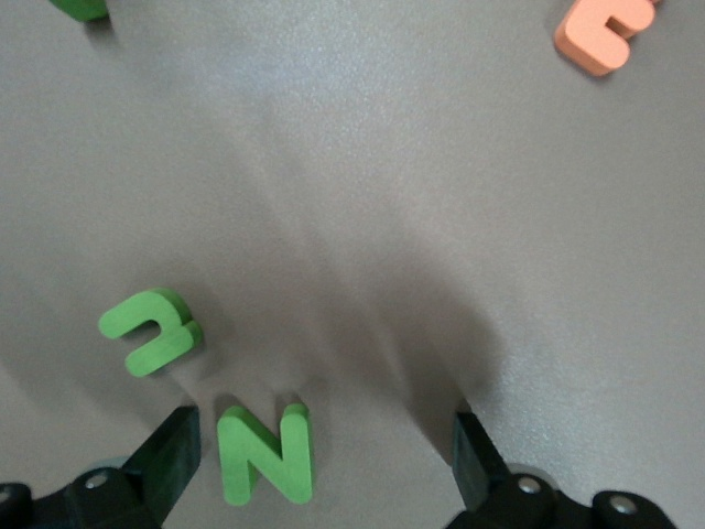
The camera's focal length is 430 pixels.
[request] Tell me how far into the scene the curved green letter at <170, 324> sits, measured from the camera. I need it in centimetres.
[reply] 13.3 cm
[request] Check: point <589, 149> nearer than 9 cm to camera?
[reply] no
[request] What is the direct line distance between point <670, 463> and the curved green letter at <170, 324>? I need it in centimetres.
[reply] 17.5 cm
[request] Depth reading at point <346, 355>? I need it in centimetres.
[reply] 14.1 cm
